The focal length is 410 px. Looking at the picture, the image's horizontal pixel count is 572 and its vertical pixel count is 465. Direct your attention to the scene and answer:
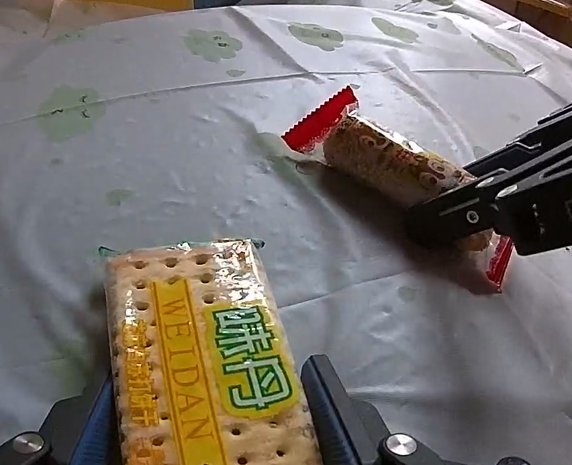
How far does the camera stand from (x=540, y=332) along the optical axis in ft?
0.484

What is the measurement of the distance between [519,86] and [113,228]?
1.229 feet

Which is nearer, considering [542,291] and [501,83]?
[542,291]

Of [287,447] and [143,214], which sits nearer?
[287,447]

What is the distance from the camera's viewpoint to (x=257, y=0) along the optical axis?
801mm

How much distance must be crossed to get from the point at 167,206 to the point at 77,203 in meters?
0.041

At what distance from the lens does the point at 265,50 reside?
30.3cm

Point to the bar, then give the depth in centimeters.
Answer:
(383, 162), 18.0 centimeters

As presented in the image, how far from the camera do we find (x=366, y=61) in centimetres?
31.1

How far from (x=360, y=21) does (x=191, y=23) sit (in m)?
0.170

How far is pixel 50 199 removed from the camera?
166mm

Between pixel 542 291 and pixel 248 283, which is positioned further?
pixel 542 291

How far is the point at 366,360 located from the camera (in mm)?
132

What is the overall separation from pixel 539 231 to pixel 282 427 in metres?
0.084

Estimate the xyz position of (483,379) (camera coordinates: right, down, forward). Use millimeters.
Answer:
(73, 51, 131)

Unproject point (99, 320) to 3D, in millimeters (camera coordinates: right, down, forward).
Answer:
(-63, 30, 128)

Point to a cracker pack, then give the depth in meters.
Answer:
(188, 323), 0.110 meters

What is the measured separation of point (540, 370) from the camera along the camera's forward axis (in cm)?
13.5

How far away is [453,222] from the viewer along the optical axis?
154 mm
